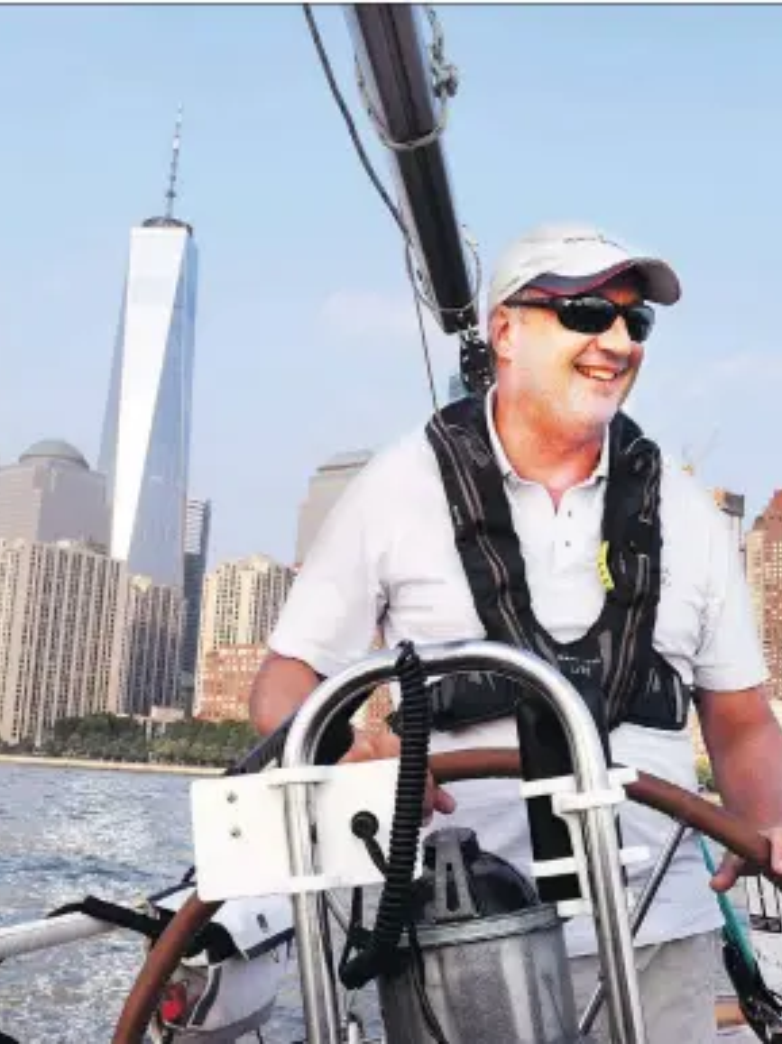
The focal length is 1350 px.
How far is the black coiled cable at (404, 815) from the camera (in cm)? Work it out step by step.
Edges: (415, 649), (356, 989)
Real span ≈ 26.9 cm
Apparent span = √((415 - 356)² + (989 - 649)²) = 345 px
Distance = focal length × real span / apparent span = 1350 × 26.9 / 345 = 105.3 cm
